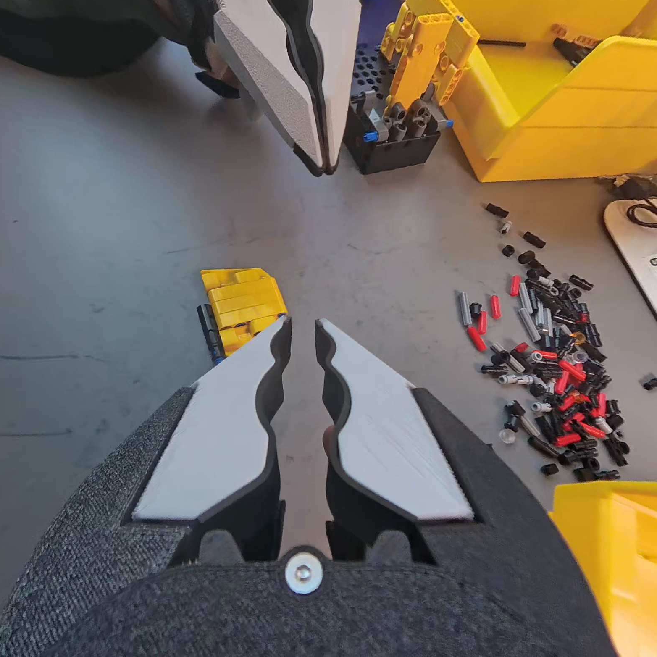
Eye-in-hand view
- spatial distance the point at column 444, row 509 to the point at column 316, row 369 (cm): 12.8
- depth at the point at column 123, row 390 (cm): 15.9
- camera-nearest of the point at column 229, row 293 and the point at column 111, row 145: point at column 229, row 293
